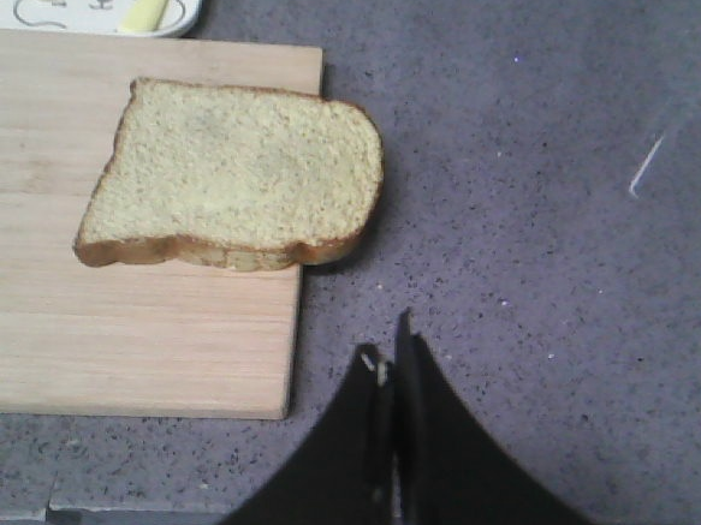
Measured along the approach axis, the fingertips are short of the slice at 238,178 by 0.20 m.
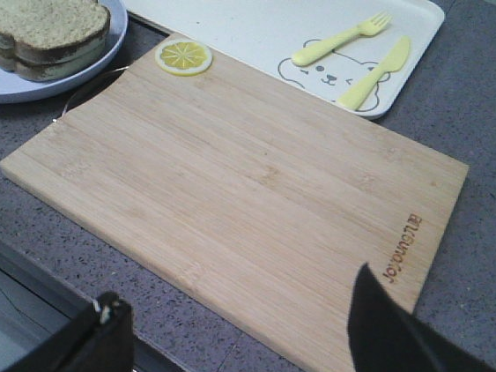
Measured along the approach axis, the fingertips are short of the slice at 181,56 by 0.37 m.
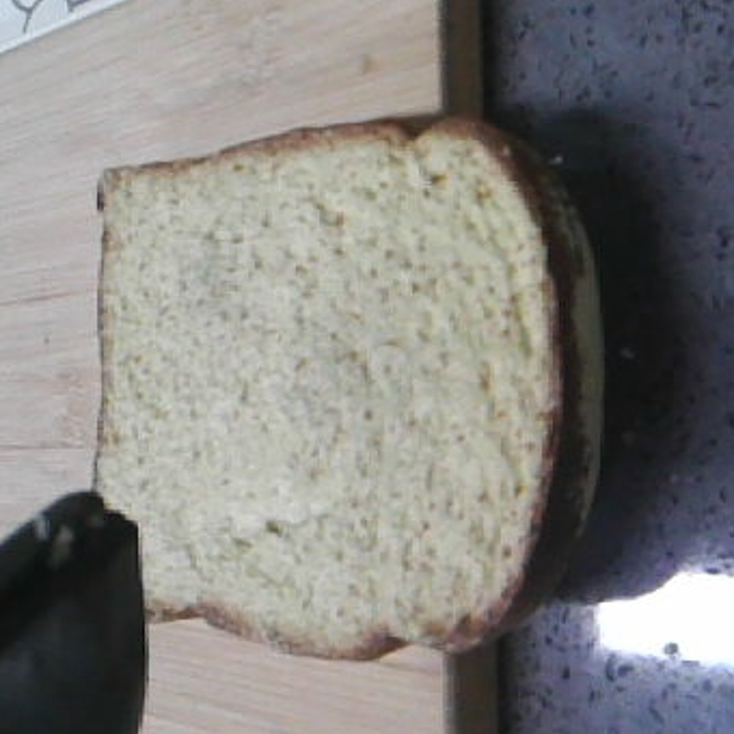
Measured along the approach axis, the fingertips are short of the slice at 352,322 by 0.11 m.
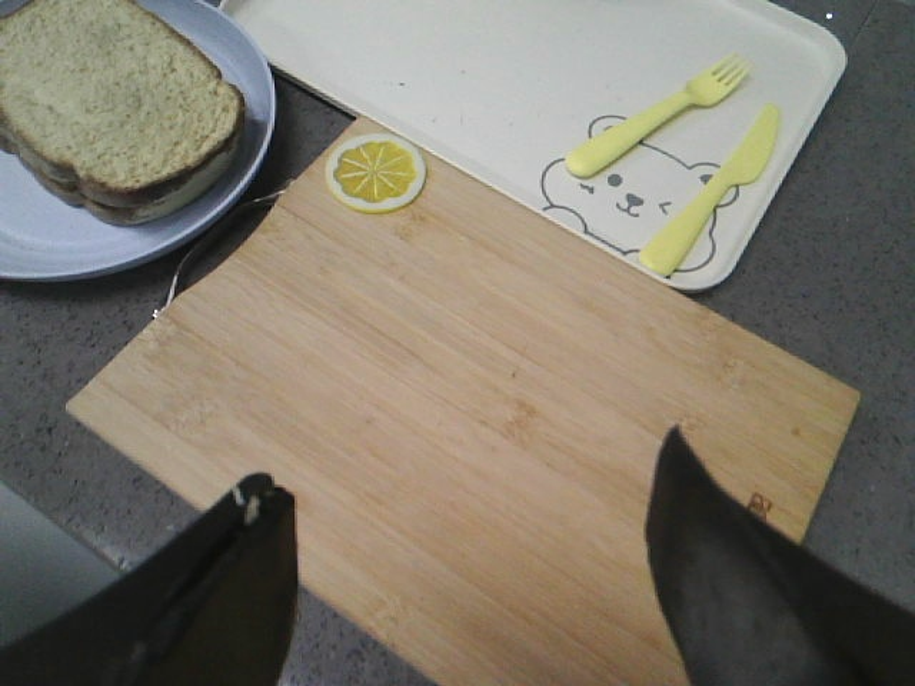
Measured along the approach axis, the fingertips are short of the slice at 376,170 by 0.32 m.
